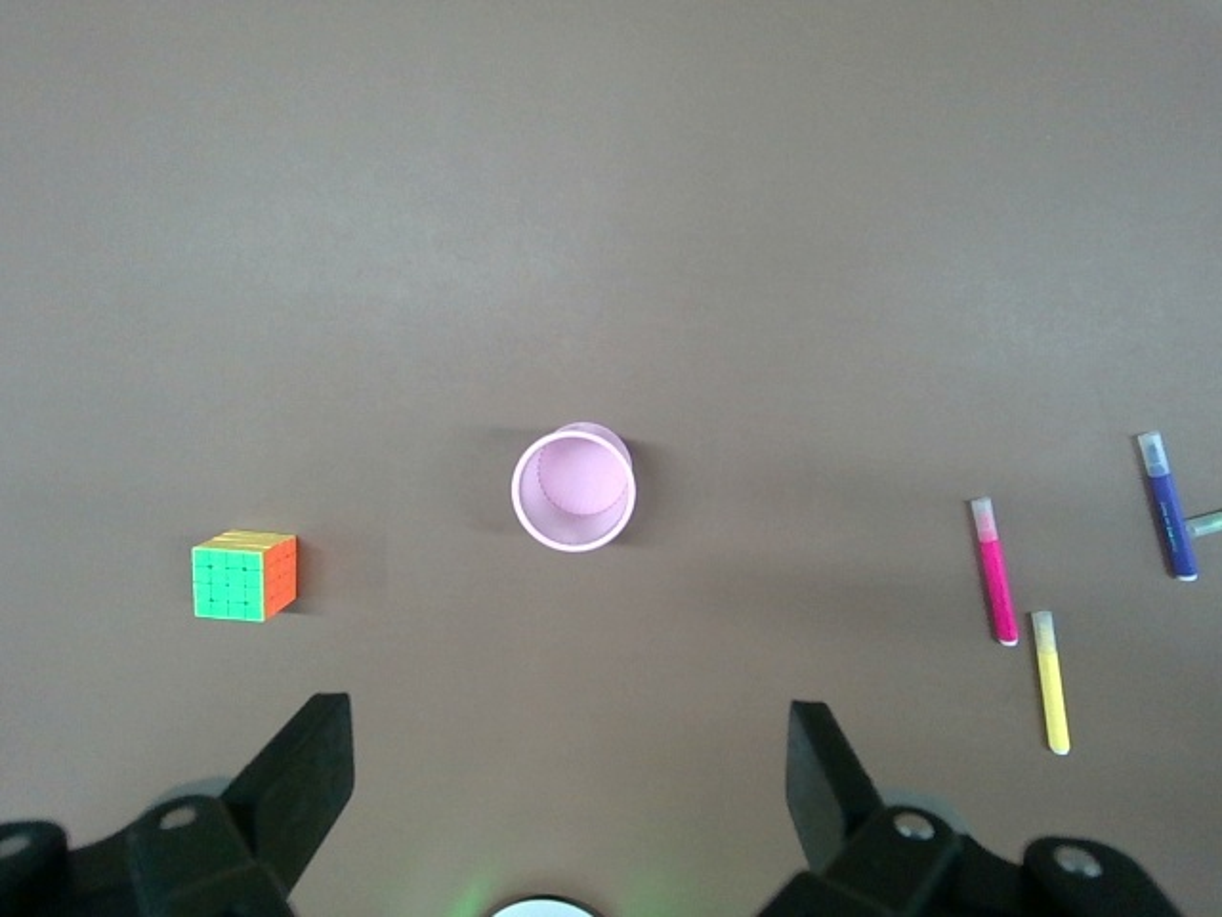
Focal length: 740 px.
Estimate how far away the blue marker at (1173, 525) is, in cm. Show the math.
Actual span ~ 13.0 cm
Endpoints: (1150, 432), (1187, 580)
Span in the image = sqrt((1187 - 1150)**2 + (580 - 432)**2) = 153 px
Distance = focal length * actual span / span in the image = 740 * 13.0 / 153 = 62.9 cm
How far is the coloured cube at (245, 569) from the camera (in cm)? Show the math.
Actual span ~ 7.5 cm
Endpoints: (245, 532), (245, 619)
Span in the image = 619 - 532 = 87 px
Distance = focal length * actual span / span in the image = 740 * 7.5 / 87 = 63.8 cm
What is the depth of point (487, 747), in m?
0.68
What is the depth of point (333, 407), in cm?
63.8
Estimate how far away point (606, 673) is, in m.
0.66
